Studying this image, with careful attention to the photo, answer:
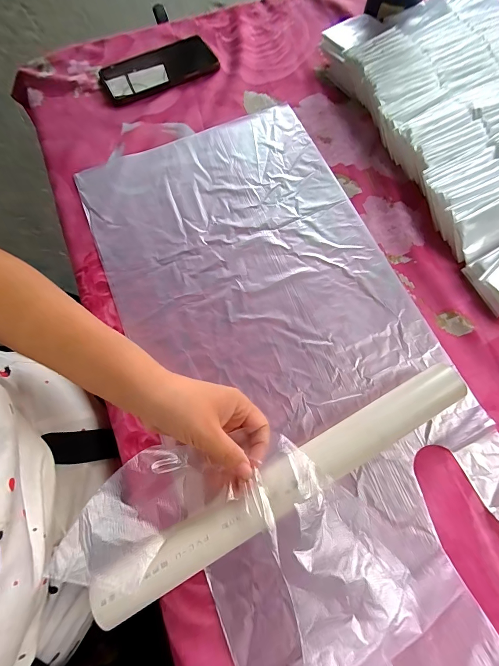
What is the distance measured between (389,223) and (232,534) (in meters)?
0.36

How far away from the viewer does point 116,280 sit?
0.37m

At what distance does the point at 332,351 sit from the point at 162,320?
0.19 meters

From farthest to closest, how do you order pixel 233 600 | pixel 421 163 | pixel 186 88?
1. pixel 186 88
2. pixel 421 163
3. pixel 233 600

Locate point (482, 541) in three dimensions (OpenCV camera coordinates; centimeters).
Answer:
(20.9, 18.6, 29.4)

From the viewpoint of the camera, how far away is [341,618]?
23.9cm

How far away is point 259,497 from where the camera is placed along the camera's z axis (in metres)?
0.26

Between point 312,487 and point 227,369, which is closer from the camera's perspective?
point 312,487

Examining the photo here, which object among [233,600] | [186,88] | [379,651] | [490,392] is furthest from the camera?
[186,88]

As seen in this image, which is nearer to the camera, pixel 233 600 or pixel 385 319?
pixel 233 600

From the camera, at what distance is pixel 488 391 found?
335mm

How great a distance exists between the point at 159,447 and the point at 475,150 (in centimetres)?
46.4

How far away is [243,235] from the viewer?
38.4cm

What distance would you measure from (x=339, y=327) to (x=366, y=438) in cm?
11.8

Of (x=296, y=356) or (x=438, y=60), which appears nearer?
(x=296, y=356)

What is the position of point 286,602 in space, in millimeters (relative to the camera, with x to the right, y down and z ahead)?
(32, 228, 280)

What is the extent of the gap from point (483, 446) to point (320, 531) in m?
0.19

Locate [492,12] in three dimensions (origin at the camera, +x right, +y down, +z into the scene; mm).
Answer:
(330, -434, 434)

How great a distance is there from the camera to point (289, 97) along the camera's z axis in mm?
443

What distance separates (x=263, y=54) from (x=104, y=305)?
41.9 cm

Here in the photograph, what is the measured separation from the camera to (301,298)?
36.2cm

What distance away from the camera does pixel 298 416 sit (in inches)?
12.84

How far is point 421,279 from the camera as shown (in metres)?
0.37
